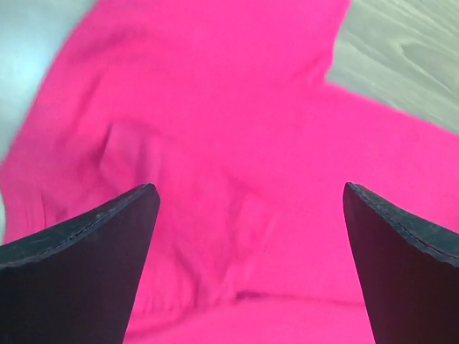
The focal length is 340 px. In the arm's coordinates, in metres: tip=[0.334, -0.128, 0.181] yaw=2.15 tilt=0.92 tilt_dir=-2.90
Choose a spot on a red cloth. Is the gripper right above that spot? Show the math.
Red cloth: pixel (186, 87)
Spot straight below the gripper: (180, 166)
Error right in the image ≈ 0.006 m
Error up in the image ≈ 0.069 m
Image right, in the arm's axes = (cos(yaw), sin(yaw)) = (cos(2.15), sin(2.15)) = (-0.547, 0.837)
Image up, in the arm's axes = (-sin(yaw), cos(yaw)) = (-0.837, -0.547)
Move = error right × image right + error up × image up = 0.006 × (-0.547, 0.837) + 0.069 × (-0.837, -0.547) = (-0.061, -0.033) m
Target = tip + move = (0.334, -0.128) + (-0.061, -0.033) = (0.273, -0.161) m
Length of the move = √((-0.061)² + (-0.033)²) = 0.069 m
Lined up (within 0.02 m)? 0.069 ≥ 0.02, so no
